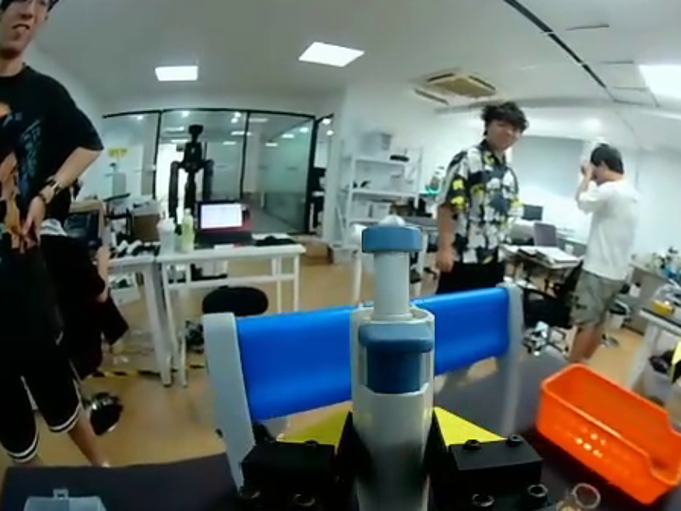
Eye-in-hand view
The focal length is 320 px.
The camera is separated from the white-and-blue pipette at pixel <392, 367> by 3.1 in.
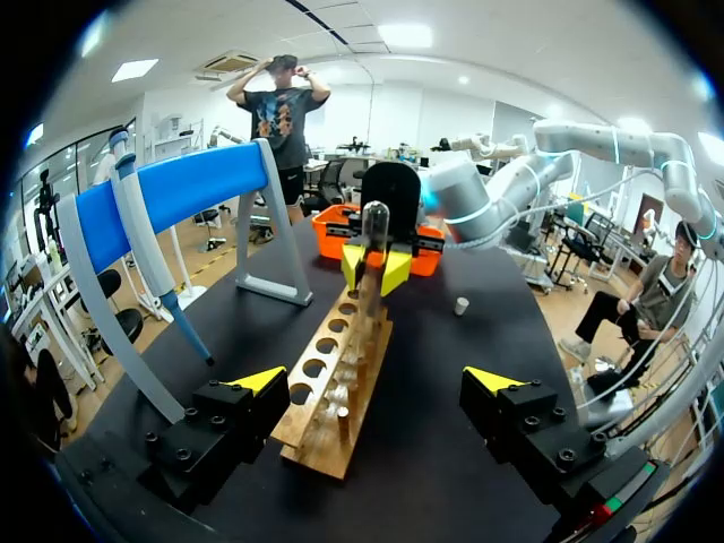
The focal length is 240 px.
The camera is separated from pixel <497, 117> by 141.9 in.
